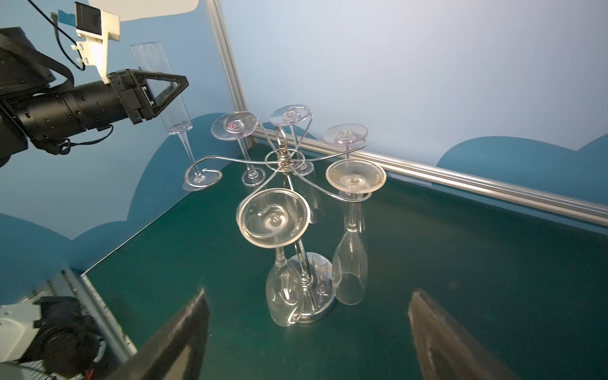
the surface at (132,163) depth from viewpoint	0.712 metres.
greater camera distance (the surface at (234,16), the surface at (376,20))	The surface at (234,16).
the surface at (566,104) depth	0.438 metres.
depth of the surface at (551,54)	0.408 metres.
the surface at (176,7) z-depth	0.682 metres.
